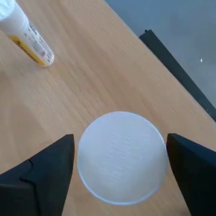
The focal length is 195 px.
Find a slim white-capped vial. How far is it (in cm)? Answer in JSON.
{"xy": [19, 29], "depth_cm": 12.0}
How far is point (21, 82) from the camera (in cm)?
17.3
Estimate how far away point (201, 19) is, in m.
1.197
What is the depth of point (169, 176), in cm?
15.4
